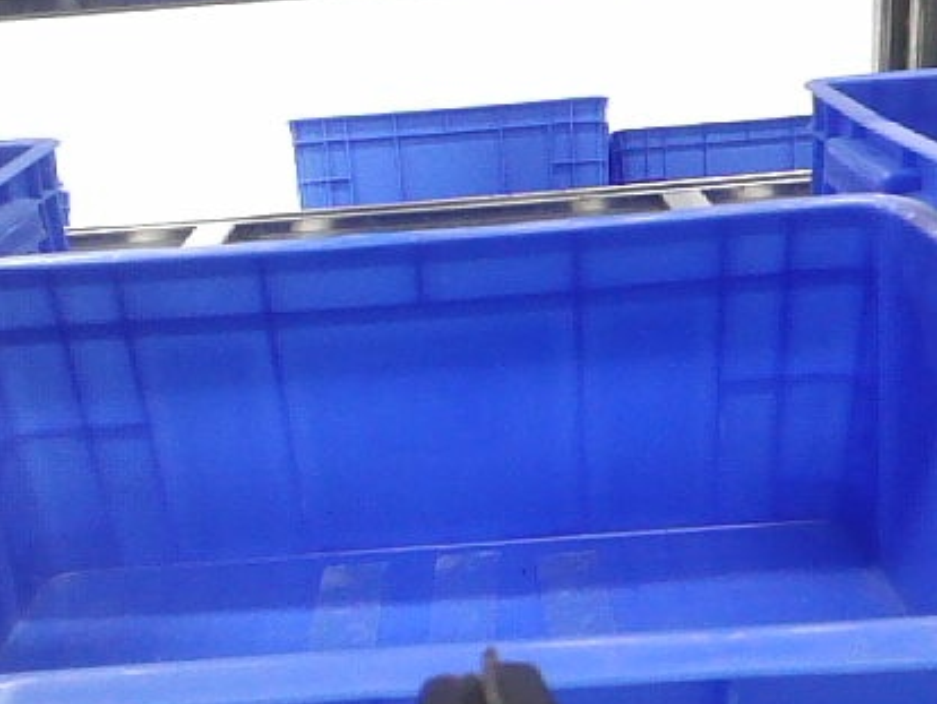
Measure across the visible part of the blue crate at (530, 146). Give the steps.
True span ≈ 42.1 cm
Opposite edges: (297, 165), (606, 140)
Span in pixels = sqrt((606 - 297)^2 + (165 - 140)^2) = 310 px
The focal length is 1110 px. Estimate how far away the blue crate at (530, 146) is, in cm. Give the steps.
Distance from the camera = focal length * true span / span in pixels = 1110 * 42.1 / 310 = 150.7 cm
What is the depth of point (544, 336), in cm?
50.7
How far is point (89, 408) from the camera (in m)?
0.520
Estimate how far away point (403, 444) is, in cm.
52.8
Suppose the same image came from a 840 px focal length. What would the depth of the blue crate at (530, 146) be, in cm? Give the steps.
Distance from the camera = focal length * true span / span in pixels = 840 * 42.1 / 310 = 114.1 cm
